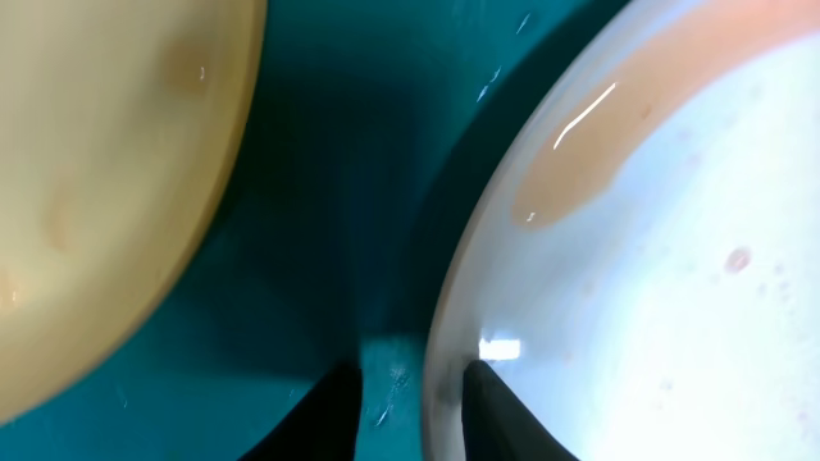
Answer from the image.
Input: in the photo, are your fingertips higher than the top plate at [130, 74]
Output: No.
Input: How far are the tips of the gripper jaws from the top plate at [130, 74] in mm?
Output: About 81mm.
